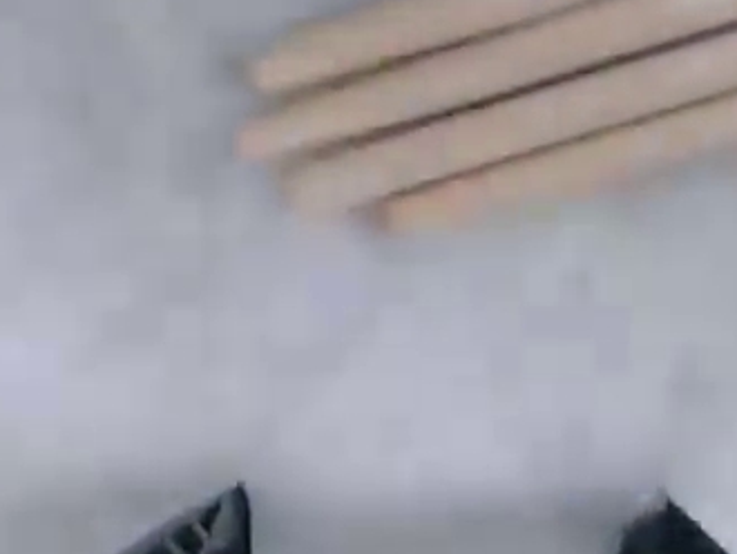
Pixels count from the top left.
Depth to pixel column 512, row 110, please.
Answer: 11.2 centimetres
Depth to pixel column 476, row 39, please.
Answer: 11.0 centimetres
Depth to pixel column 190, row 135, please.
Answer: 11.3 centimetres
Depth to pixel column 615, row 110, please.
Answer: 11.2 centimetres
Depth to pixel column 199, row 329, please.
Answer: 11.9 centimetres
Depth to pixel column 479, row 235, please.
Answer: 11.8 centimetres
